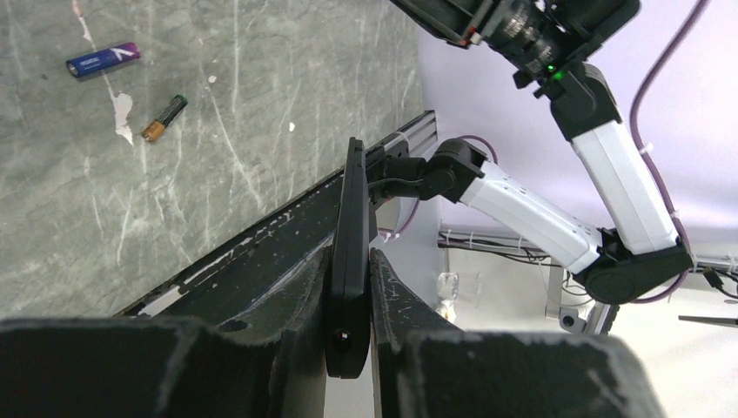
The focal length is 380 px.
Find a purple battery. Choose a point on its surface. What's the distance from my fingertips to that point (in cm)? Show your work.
Where the fingertips would meet: at (352, 255), depth ~ 14.9 cm
Purple battery: at (106, 58), depth ~ 22.8 cm
Forward = object depth - fingertip depth = 22.8 - 14.9 = 7.9 cm
Right of the fingertips ~ -15.4 cm
Down from the fingertips ~ -11.1 cm
Total distance = sqrt(forward**2 + right**2 + down**2) = sqrt(7.9**2 + (-15.4)**2 + (-11.1)**2) = 20.6 cm
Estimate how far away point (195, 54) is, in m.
0.294
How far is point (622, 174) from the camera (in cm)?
43.0
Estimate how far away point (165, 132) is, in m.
0.276
